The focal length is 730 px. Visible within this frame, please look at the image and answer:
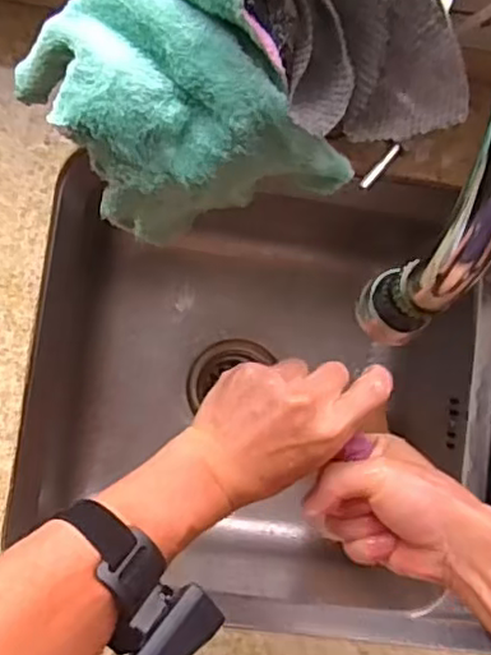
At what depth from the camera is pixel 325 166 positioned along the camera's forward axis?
15.86 inches

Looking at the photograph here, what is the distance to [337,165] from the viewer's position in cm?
41.4

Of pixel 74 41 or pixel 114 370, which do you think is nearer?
pixel 74 41

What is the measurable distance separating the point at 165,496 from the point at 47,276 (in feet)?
0.808

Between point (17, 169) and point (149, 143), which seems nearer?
point (149, 143)

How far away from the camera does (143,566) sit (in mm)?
378

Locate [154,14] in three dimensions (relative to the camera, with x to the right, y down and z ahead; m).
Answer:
(-0.044, -0.152, 0.354)

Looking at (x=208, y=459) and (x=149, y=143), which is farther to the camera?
(x=208, y=459)

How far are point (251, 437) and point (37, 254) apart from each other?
0.243m

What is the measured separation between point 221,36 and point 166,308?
0.465m

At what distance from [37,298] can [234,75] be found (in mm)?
283

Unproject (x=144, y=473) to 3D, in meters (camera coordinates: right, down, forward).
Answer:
(-0.059, 0.084, 0.422)

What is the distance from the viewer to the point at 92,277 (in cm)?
70.6

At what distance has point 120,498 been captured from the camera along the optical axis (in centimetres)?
40.1

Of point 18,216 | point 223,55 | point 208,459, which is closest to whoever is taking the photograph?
point 223,55

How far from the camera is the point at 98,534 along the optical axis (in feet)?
1.245

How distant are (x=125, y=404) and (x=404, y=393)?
289 mm

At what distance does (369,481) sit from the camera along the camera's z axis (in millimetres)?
454

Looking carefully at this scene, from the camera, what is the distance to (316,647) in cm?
57.0

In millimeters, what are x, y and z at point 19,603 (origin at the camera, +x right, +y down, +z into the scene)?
(-103, 126, 329)

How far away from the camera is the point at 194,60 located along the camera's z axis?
35.2 centimetres

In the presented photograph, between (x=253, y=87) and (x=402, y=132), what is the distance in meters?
0.075

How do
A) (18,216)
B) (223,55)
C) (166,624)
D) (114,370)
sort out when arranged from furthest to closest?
(114,370), (18,216), (166,624), (223,55)
